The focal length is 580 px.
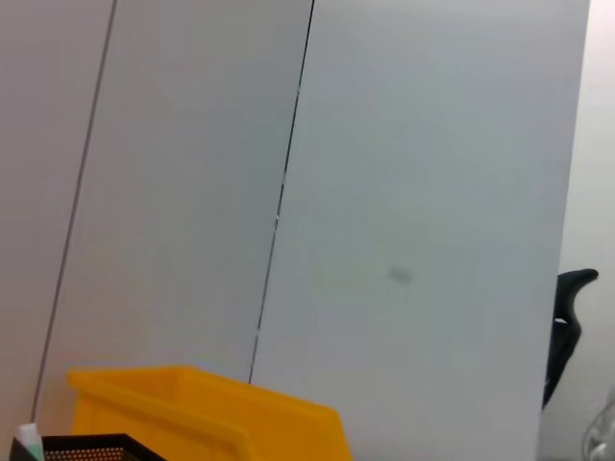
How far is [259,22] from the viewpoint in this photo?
30.62 inches

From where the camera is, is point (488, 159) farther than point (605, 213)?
No

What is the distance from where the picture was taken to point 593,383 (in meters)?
2.20

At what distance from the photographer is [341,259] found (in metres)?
0.87

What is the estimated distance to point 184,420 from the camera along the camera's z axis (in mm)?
423

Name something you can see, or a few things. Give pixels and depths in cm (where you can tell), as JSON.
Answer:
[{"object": "yellow trash can", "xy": [206, 409]}, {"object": "pen holder", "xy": [92, 448], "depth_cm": 37.3}]

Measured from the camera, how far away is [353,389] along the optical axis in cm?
83.9

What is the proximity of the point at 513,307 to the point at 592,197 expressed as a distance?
5.628 ft

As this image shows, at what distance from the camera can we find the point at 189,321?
708 mm

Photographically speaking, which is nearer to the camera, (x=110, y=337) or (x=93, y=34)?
(x=93, y=34)

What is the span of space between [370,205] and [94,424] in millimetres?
511

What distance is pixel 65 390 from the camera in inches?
21.16

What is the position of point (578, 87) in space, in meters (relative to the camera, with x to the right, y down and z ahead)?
(0.376, -0.197, 0.802)

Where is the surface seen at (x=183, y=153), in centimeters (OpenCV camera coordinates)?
(-13.2, -8.9, 65.5)

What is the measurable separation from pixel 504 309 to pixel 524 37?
15.05 inches

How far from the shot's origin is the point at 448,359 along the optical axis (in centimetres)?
81.0

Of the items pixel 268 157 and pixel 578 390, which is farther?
pixel 578 390

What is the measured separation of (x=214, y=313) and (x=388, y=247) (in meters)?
0.27
